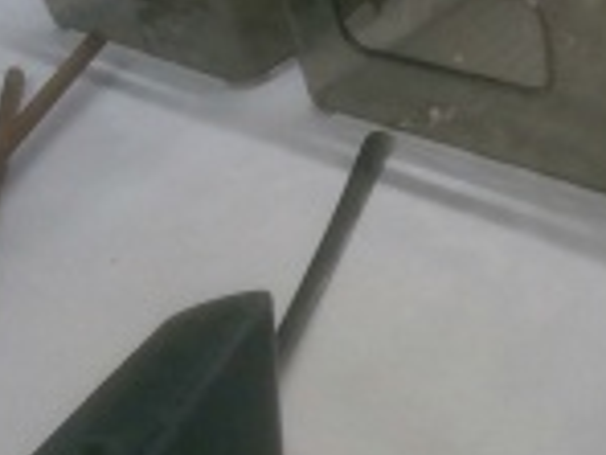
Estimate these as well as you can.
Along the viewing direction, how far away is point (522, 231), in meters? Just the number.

0.258

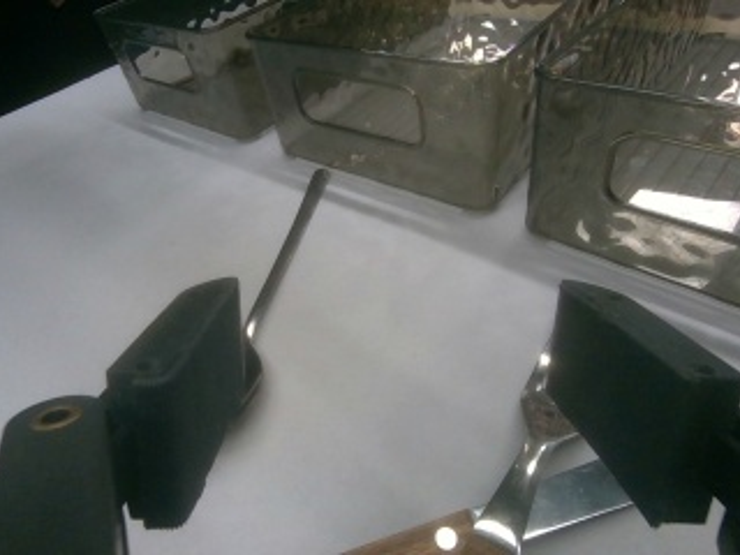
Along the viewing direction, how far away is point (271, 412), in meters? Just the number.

0.190

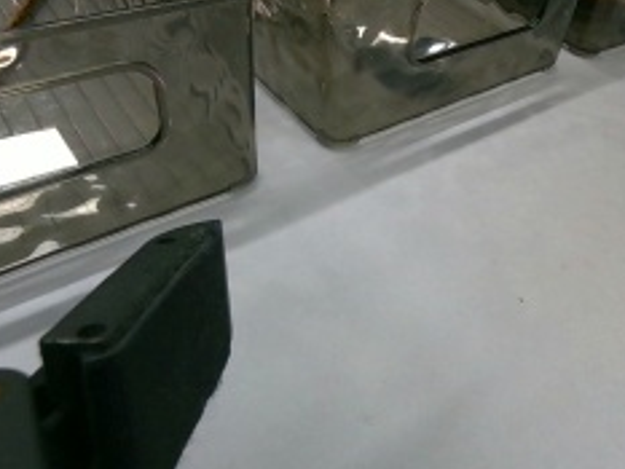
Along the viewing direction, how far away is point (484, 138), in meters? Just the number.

0.252

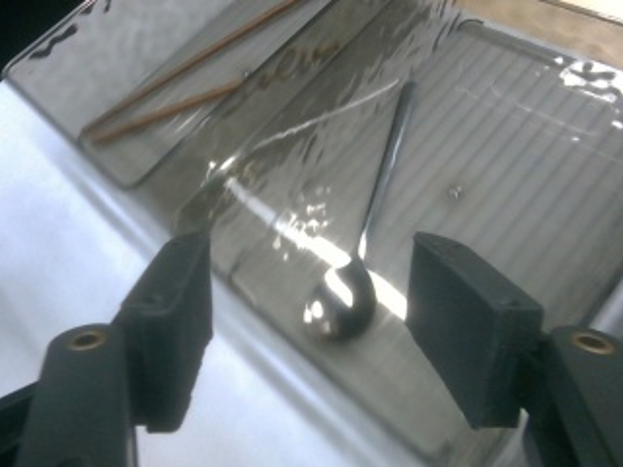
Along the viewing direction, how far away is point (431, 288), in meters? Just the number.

0.093

